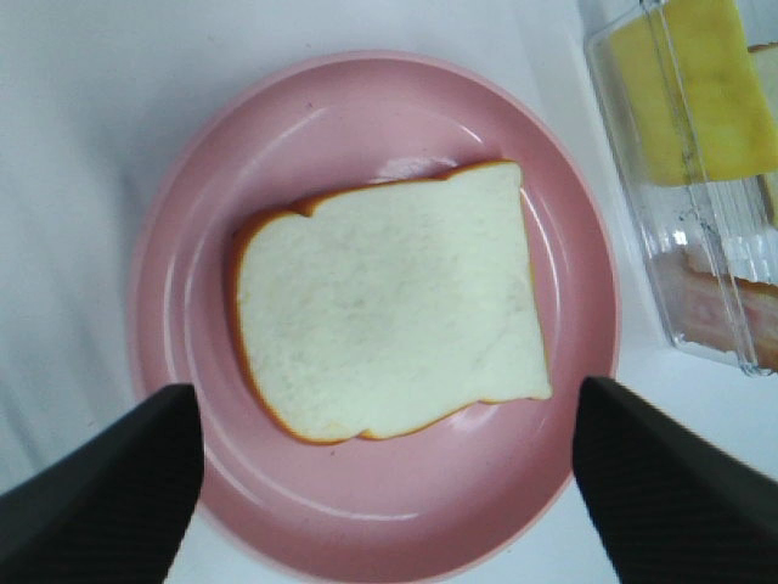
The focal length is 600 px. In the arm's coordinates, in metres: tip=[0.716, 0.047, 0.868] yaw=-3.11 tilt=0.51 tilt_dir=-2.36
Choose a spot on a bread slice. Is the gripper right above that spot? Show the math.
Bread slice: at (382, 301)
Going straight down, the gripper lands at: (267, 344)
Error right in the picture ≈ 0.045 m
Error up in the picture ≈ 0.015 m
Picture right, in the arm's axes = (cos(yaw), sin(yaw)) = (cos(-3.11), sin(-3.11)) = (-1.000, -0.032)
Picture up, in the arm's axes = (-sin(yaw), cos(yaw)) = (0.032, -1.000)
Move = error right × picture right + error up × picture up = 0.045 × (-1.000, -0.032) + 0.015 × (0.032, -1.000) = (-0.045, -0.016) m
New position = tip + move = (0.716, 0.047) + (-0.045, -0.016) = (0.671, 0.031) m
Distance to move = √((-0.045)² + (-0.016)²) = 0.048 m
Lined up (within 0.02 m)? 0.048 ≥ 0.02, so no
